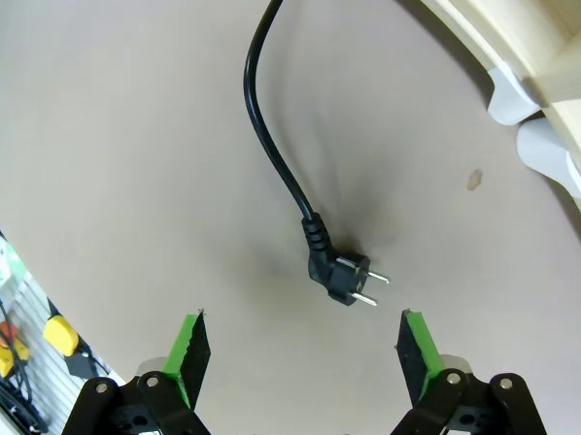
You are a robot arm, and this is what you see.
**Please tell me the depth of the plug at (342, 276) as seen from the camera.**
It's roughly 0.222 meters from the lens.

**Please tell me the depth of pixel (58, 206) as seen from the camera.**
It's roughly 0.274 meters from the lens.

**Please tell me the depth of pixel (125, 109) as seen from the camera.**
It's roughly 0.250 meters from the lens.

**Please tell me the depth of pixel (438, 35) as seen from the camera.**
It's roughly 0.213 meters from the lens.

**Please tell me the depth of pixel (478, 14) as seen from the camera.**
It's roughly 0.151 meters from the lens.

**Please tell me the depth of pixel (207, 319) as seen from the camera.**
It's roughly 0.275 meters from the lens.

